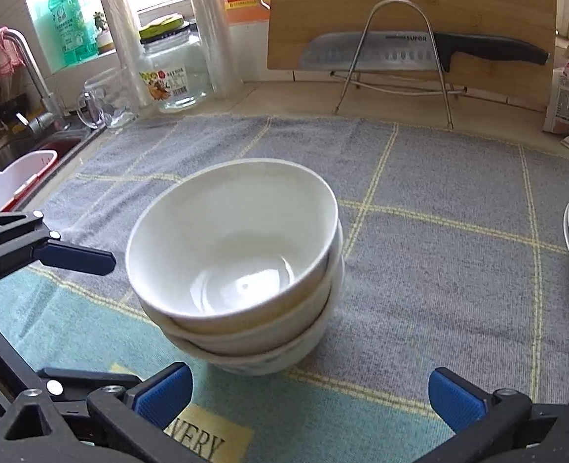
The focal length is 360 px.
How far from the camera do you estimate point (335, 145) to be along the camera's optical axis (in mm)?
388

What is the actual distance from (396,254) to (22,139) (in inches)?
40.93

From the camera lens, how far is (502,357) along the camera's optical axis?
18.6 cm

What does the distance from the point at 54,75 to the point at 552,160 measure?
3.420ft

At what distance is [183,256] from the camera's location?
210 millimetres

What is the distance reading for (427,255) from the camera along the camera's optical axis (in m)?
0.26

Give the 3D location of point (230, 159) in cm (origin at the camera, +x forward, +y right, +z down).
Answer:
(40.4, -6.1, -8.1)

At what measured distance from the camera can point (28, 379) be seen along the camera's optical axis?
11.8 centimetres

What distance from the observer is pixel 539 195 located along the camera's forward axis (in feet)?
0.94

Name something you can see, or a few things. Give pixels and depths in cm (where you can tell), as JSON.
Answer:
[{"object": "knife", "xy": [413, 51], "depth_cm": 36.6}, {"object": "sink", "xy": [19, 177], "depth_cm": 60.9}, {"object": "glass jar", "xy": [174, 71]}]

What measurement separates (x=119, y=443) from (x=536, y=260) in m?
0.29

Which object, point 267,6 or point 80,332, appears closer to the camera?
point 80,332

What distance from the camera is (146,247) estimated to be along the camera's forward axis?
0.623ft

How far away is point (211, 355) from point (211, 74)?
19.37 inches

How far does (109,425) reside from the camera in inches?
2.69

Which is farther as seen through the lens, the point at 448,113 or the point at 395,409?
the point at 448,113

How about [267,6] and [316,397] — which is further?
[267,6]

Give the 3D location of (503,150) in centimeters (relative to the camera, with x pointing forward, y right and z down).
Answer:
(34.7, 23.7, -9.7)
